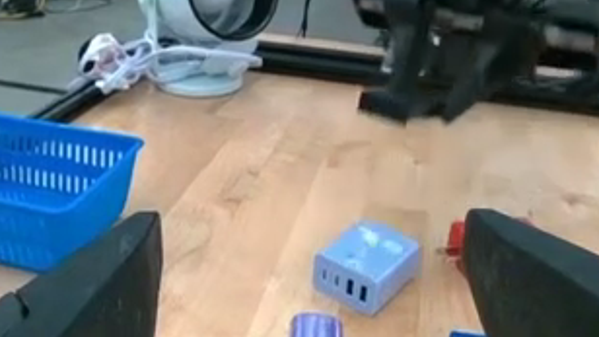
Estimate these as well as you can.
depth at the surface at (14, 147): 47.0 cm
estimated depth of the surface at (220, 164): 55.2 cm
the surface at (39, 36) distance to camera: 347.2 cm
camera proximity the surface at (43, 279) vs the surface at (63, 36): the surface at (43, 279)
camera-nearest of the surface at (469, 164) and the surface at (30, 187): the surface at (30, 187)
